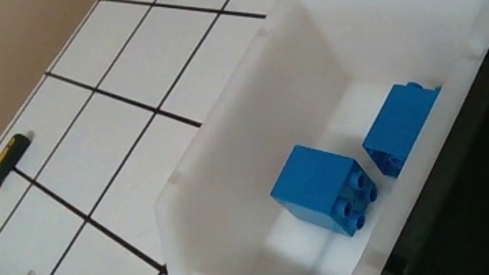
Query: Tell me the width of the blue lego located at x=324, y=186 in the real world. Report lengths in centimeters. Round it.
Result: 5 cm
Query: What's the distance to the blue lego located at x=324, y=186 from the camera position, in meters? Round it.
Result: 0.27 m
